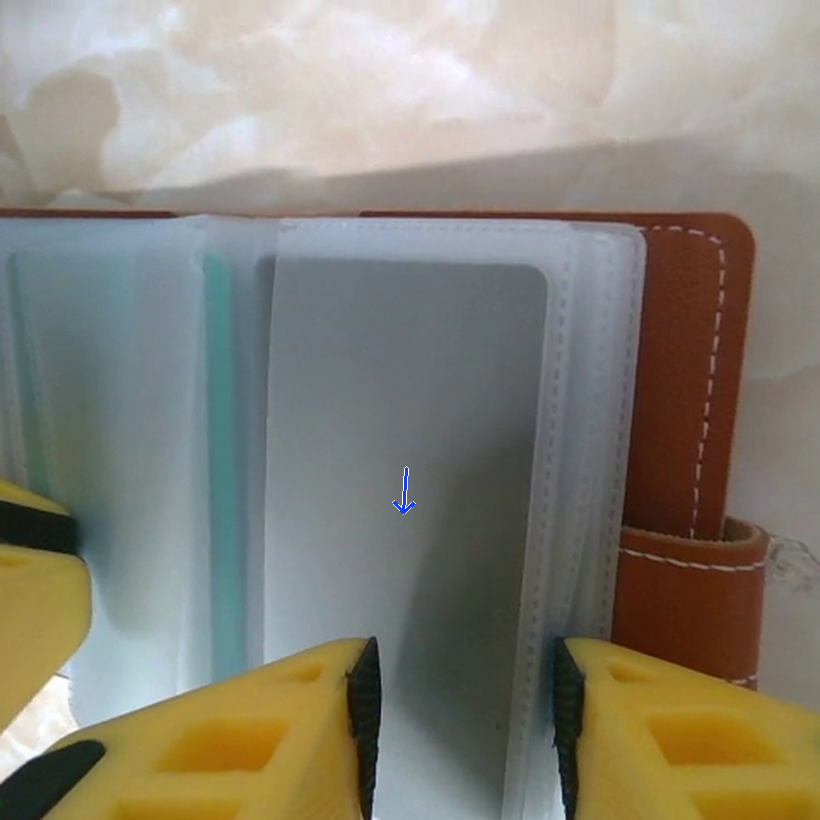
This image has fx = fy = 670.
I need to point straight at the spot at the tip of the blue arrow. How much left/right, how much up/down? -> Needs 9 mm to the left and 16 mm up to point at the spot at the tip of the blue arrow.
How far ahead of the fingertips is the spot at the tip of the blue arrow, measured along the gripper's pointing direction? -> Approx. 16 mm.
